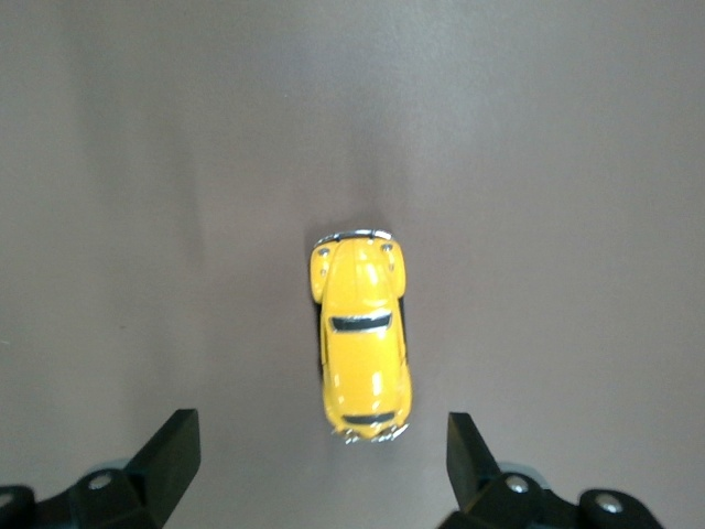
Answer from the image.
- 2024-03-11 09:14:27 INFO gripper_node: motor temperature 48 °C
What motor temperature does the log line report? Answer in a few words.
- 48 °C
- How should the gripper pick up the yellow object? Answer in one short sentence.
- Grip it gently by its two long sides, near the middle.
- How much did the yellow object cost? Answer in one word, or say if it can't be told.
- Unknown
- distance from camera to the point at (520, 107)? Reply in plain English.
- The distance between the lens and the point at (520, 107) is 21 cm.
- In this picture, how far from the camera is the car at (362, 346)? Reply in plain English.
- The photo places the car at (362, 346) at a depth of 20 cm.
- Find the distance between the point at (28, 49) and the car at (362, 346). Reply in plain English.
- The distance of the point at (28, 49) from the car at (362, 346) is about 21 cm.
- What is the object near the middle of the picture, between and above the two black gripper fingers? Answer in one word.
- Car
